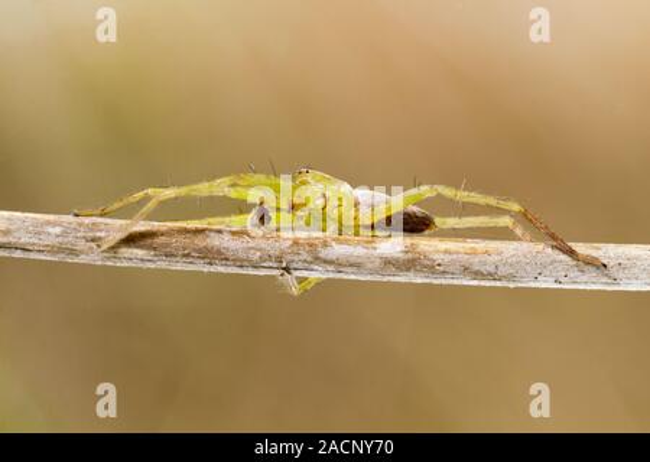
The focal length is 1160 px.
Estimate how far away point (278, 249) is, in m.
0.05
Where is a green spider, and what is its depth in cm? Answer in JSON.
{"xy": [334, 208], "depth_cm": 5.8}
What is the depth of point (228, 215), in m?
0.06
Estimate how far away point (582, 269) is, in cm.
5.5
